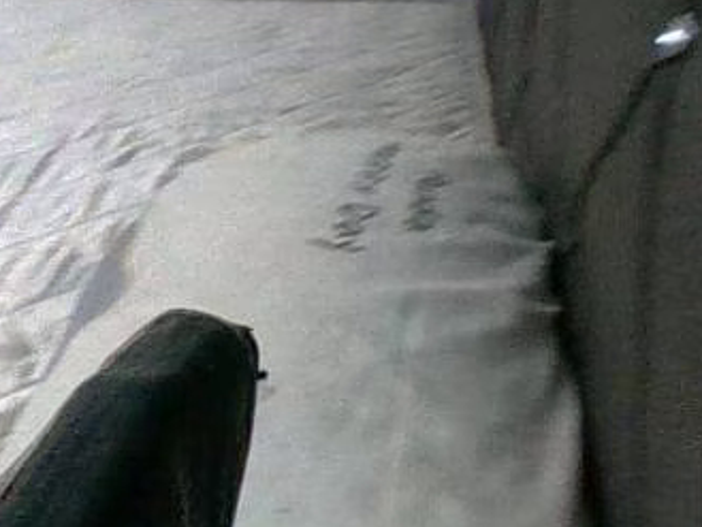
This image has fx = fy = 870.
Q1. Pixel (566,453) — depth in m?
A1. 0.415m

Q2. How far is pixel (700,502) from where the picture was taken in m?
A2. 0.275m

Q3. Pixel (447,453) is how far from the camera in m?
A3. 0.392m

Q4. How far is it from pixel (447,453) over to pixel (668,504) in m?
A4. 0.112m

